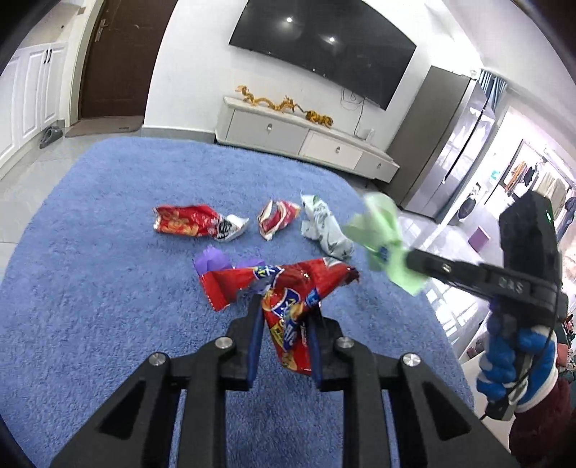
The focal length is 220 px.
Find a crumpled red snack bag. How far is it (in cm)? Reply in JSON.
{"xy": [288, 288], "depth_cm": 10.9}
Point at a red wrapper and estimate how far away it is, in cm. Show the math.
Location: (187, 225)
Opposite edges: (198, 237), (203, 203)
Span in pixels = sqrt((203 - 198)^2 + (237 - 203)^2) = 34 px
Actual span: about 3.7 cm
Distance from the camera = focal length * actual span / span in pixels = 220 * 3.7 / 34 = 23.9 cm
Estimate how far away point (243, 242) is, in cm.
26.7
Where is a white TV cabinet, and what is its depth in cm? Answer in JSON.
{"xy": [306, 137], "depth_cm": 152.5}
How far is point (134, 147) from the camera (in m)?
0.334
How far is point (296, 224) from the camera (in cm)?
33.4
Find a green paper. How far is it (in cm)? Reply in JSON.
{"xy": [382, 238], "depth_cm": 18.2}
